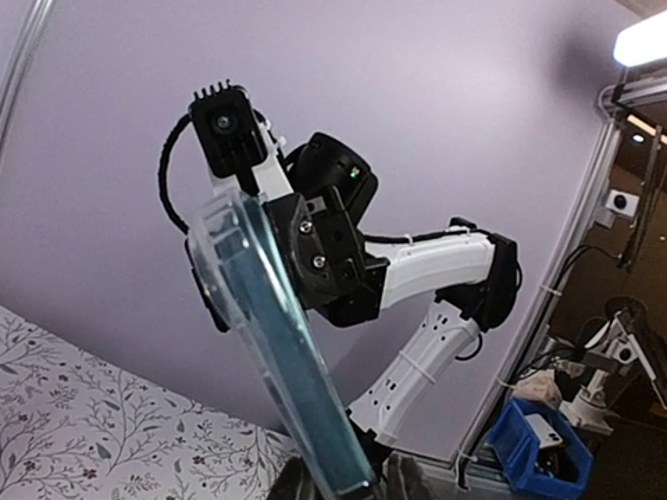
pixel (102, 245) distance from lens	755 mm
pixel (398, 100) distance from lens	711 mm
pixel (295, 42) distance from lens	699 mm
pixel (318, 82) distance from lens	709 mm
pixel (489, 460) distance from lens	880 mm
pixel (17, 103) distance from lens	720 mm
